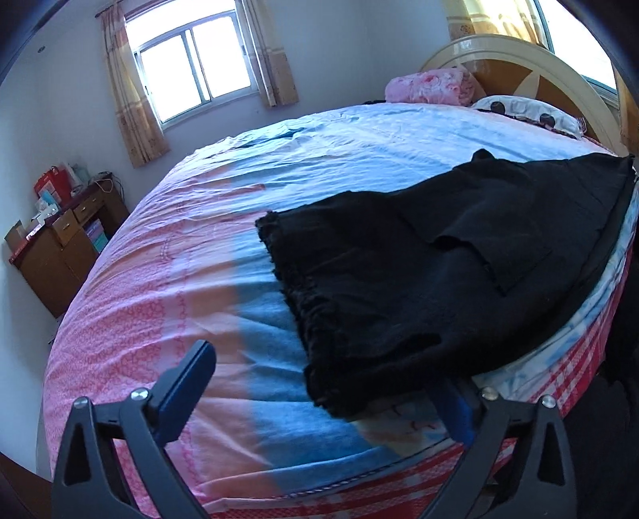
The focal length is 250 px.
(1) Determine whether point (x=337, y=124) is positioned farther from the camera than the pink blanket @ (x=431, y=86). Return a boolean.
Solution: False
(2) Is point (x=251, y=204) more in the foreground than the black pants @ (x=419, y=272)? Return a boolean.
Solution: False
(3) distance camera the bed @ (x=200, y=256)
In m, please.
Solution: About 0.225 m from the camera.
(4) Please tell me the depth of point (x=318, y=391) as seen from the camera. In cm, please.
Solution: Close to 10.1 cm.
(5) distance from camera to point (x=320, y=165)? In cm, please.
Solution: About 38.1 cm from the camera.
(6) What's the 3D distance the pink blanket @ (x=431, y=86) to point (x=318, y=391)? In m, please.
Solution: Straight line: 1.610 m.
